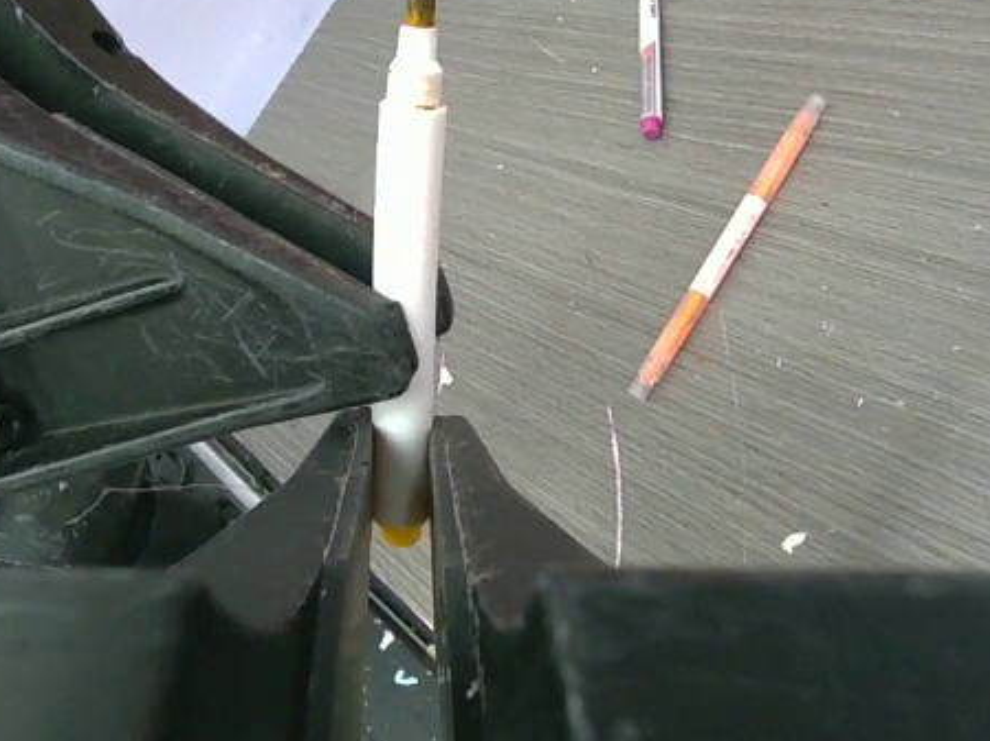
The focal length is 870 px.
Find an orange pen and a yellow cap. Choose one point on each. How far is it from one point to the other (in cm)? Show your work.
Orange pen: pixel (795, 137), depth ≈ 37.3 cm
Yellow cap: pixel (399, 537), depth ≈ 13.9 cm
Offset across the image ≈ 20.4 cm
Depth offset = 37.3 − 13.9 = 23.4 cm
Straight-line distance = √(offset across the image² + depth offset²) = √(20.4² + 23.4²) = 31.0 cm
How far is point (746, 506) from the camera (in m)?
0.326
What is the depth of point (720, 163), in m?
0.398
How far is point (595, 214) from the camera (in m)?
0.431
